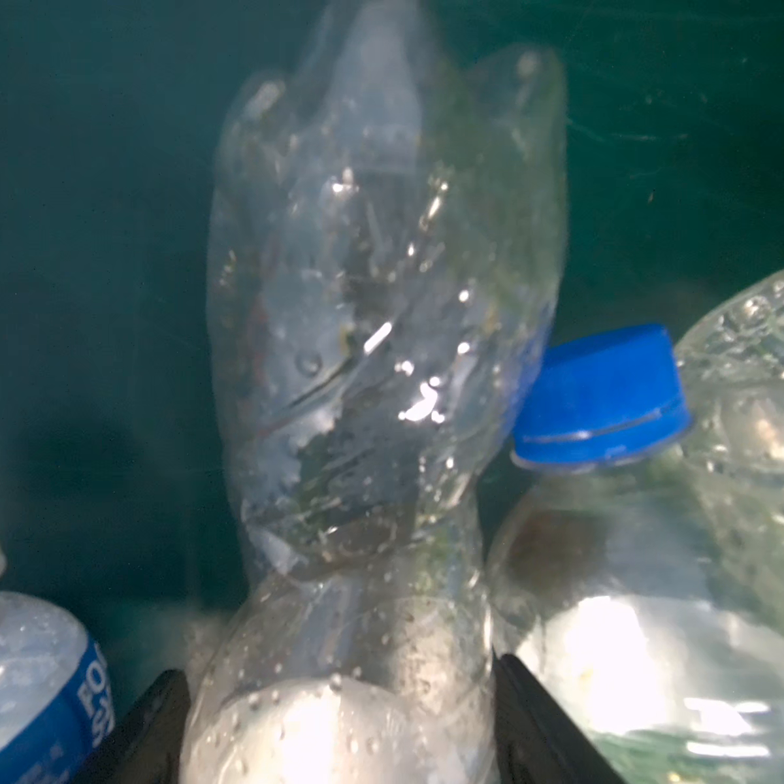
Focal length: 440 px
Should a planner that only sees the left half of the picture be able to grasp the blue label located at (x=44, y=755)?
Yes.
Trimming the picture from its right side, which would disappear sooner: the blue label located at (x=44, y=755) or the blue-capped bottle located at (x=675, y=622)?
The blue-capped bottle.
